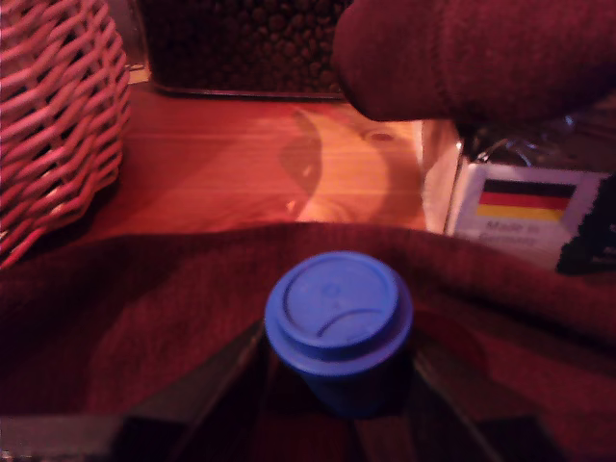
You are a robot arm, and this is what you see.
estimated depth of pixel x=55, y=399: 12 cm
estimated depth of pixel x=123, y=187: 21 cm
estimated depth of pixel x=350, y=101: 17 cm
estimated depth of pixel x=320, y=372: 8 cm
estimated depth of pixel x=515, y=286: 13 cm
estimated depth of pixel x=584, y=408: 12 cm
